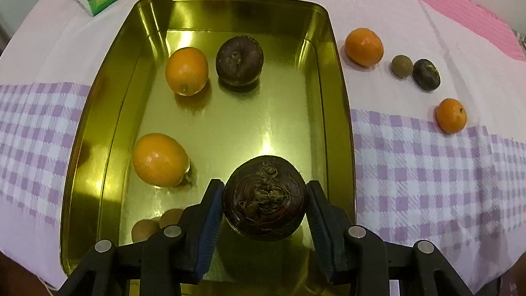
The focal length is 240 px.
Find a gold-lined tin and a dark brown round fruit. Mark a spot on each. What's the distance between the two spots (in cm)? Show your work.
Gold-lined tin: pixel (325, 78), depth ≈ 19.3 cm
Dark brown round fruit: pixel (265, 197), depth ≈ 10.0 cm
Difference across the image ≈ 8.6 cm
Depth difference = 19.3 - 10.0 = 9.3 cm
Distance = sqrt(difference across the image^2 + depth difference^2) = sqrt(8.6^2 + 9.3^2) = 12.7 cm
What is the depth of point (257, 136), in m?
0.184
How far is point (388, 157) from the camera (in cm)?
18.6
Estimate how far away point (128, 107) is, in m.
0.181
